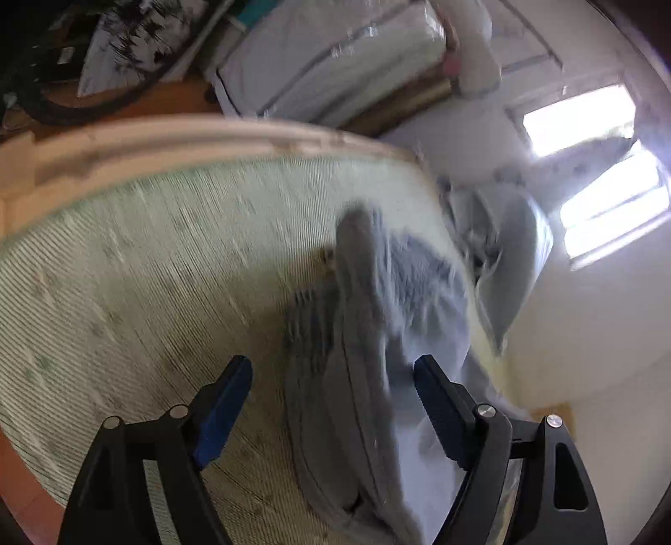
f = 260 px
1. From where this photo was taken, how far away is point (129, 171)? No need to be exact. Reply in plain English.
Maybe 4in.
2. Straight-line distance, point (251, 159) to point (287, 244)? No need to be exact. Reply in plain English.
Around 3in.
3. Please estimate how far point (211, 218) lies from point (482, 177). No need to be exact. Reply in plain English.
Close to 53in.
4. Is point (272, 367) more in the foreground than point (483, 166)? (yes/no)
Yes
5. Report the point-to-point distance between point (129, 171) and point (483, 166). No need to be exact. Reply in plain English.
Estimated: 55in.
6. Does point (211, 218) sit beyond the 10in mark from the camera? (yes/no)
No
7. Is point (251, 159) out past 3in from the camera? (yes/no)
Yes
